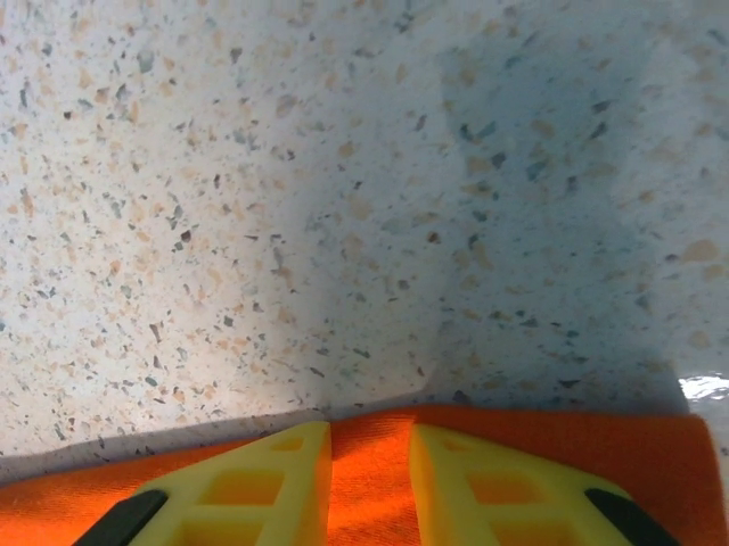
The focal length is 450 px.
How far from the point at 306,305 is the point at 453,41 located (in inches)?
2.11

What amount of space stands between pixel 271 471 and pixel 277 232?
0.140ft

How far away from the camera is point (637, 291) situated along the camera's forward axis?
70mm

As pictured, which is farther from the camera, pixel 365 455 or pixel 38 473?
pixel 38 473

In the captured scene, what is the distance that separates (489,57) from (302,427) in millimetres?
72

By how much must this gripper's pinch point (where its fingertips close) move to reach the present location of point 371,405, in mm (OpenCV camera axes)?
(0, -8, 1)

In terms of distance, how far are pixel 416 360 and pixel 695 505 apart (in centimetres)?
5.2

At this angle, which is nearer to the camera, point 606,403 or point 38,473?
point 606,403

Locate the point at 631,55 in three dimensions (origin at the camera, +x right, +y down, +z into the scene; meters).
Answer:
(0.036, -0.030, 0.060)

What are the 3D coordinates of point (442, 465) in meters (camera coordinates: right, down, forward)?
(0.012, 0.030, 0.070)

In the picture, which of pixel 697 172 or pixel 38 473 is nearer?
pixel 697 172

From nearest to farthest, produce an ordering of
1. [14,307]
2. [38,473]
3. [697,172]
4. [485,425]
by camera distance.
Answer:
[697,172]
[485,425]
[14,307]
[38,473]

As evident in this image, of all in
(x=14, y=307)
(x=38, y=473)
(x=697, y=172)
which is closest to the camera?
(x=697, y=172)

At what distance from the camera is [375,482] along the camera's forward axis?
0.316 feet

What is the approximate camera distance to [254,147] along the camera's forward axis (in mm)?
81

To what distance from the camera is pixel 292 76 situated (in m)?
0.07

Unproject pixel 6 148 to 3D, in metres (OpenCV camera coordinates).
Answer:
(-0.081, -0.029, 0.100)

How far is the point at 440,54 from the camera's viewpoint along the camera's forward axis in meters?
0.07

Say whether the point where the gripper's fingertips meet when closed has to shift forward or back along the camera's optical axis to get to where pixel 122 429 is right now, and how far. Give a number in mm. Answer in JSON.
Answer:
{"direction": "forward", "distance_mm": 30}

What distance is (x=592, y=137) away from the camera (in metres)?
0.07

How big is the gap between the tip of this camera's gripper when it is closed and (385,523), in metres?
0.02

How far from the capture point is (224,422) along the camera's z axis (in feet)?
0.36

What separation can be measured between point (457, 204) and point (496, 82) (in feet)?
0.06

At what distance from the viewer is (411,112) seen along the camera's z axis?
71mm

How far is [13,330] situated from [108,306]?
39 mm

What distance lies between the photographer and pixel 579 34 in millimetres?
61

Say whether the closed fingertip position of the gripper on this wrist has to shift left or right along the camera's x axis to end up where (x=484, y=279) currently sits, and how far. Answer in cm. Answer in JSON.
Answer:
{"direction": "right", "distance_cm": 1.9}
